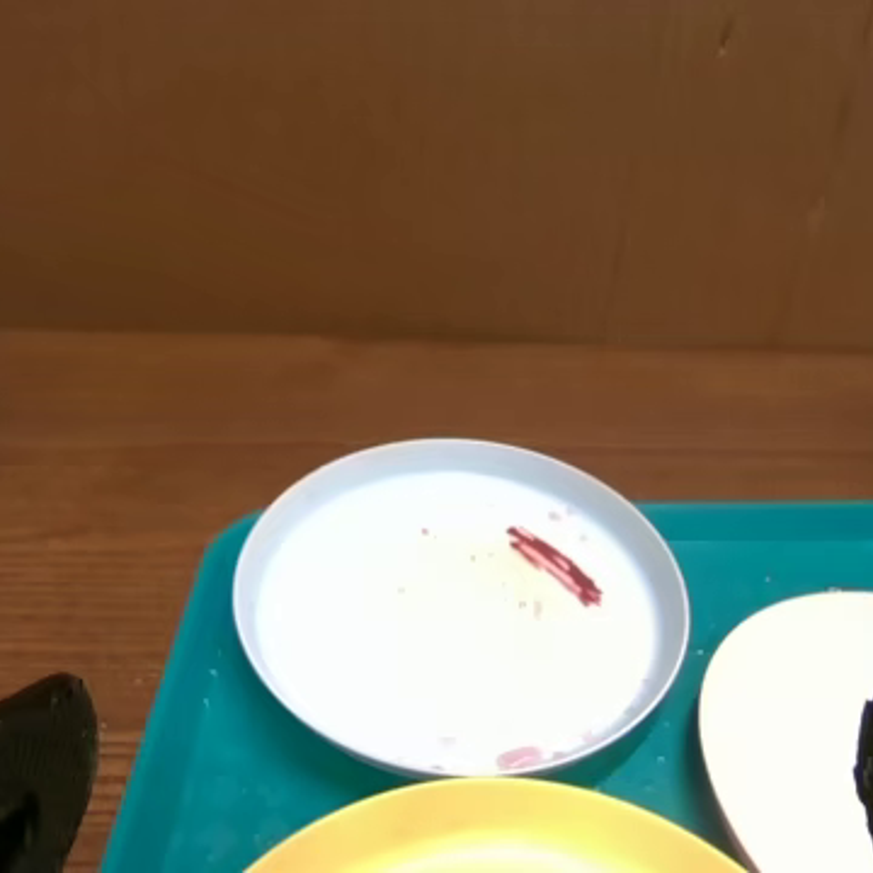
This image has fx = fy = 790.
Q1. Hey, the gripper's getting a bit close to the wet tray at x=241, y=777 — which way should it scoot sideways to line up?
A1. Left

Q2. Is the wet tray at x=241, y=777 positioned on the right or on the left of the white plate at x=457, y=665, as seen in the image?
A2. Left

Q3. Can you tell me whether the gripper should move up or down in the image to get away from the wet tray at x=241, y=777?
A3. Up

